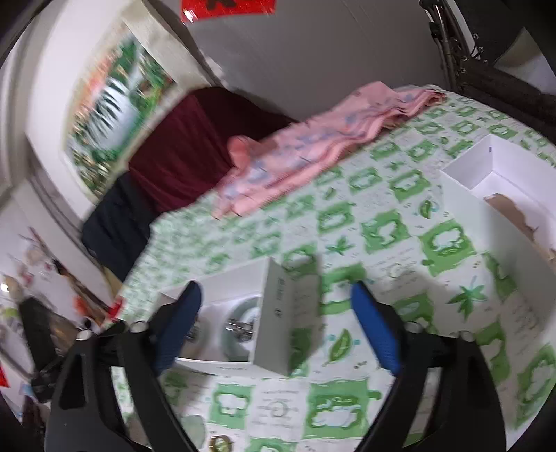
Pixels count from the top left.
depth from camera for pixel (418, 218)
(in metres) A rough figure will do. Tell me briefly.
Approximately 0.16 m.
distance from camera to pixel (305, 336)? (in metres) A rough figure will do. Tell me briefly.
0.15 m from the camera.
Could you figure out which of pixel (277, 143) and pixel (181, 130) is farther away? Tell me briefly.
Pixel (277, 143) sits farther back.
Depth to pixel (399, 157), please. (in metres) A rough figure will do. Tell me briefly.
Close to 0.24 m.
What's the z-distance of pixel (291, 348) from the camera? (in metres) A rough figure will do. Tell me briefly.
About 0.15 m from the camera.
